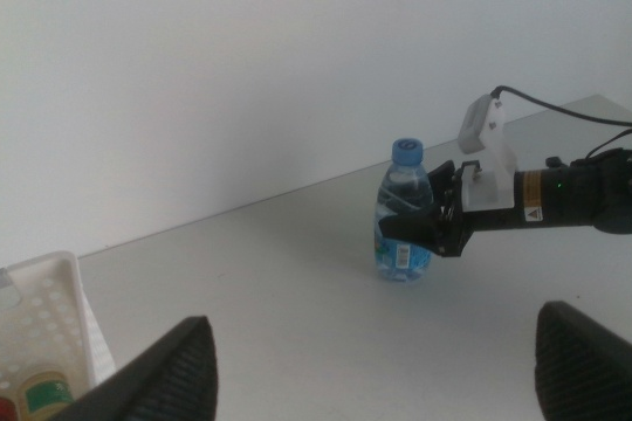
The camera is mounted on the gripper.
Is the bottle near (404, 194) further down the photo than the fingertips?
No.
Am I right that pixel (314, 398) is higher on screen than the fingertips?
No.
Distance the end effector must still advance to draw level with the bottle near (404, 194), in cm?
39.6 centimeters ahead.
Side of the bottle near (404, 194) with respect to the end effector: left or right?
For the bottle near (404, 194), it's right.
